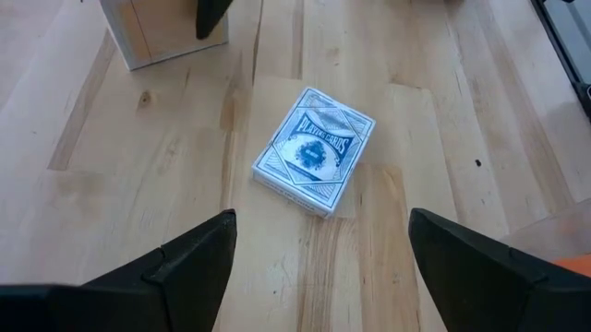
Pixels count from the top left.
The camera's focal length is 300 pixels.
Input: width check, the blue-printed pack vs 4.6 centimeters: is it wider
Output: yes
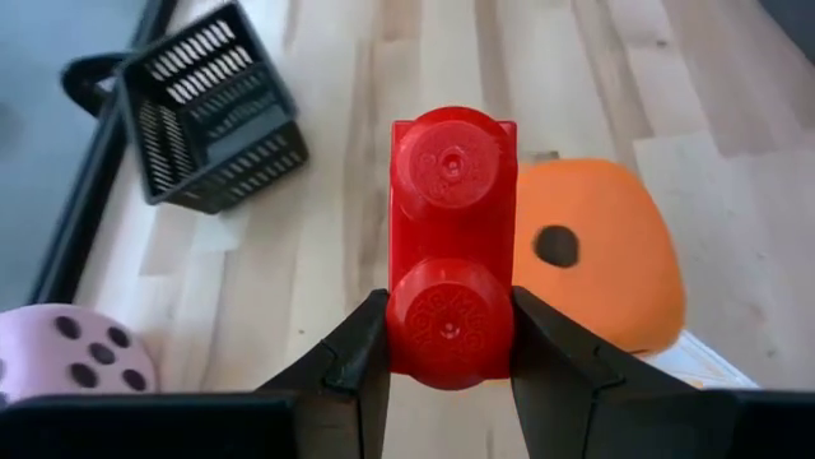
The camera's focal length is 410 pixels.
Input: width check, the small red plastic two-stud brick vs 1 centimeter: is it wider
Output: yes
